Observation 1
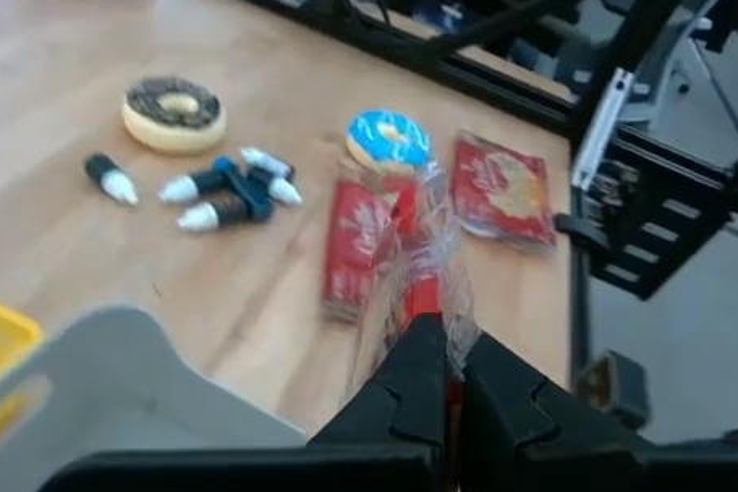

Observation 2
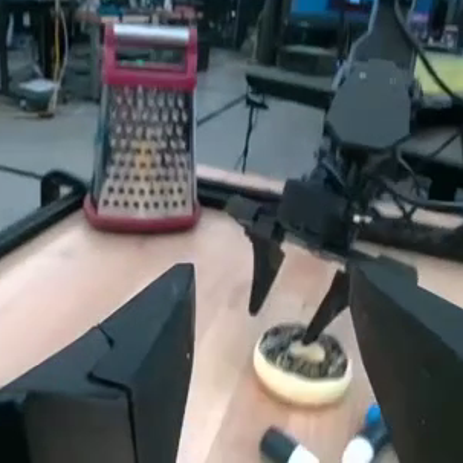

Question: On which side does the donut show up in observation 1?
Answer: left

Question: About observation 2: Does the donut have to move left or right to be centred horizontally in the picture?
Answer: left

